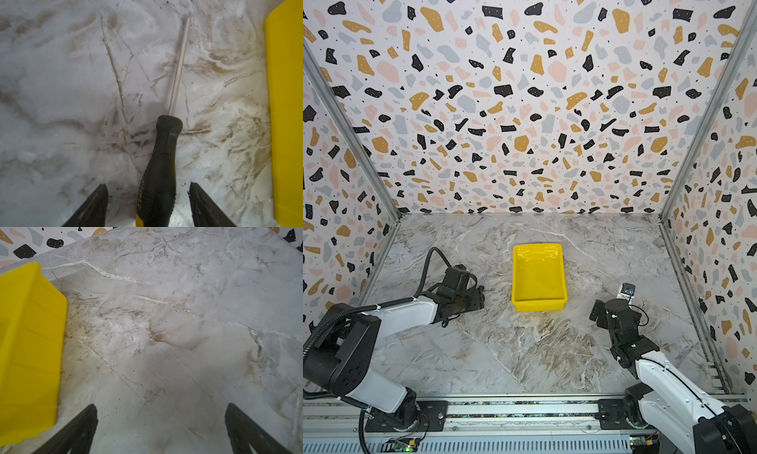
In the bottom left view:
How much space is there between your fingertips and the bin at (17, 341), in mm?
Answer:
Around 177 mm
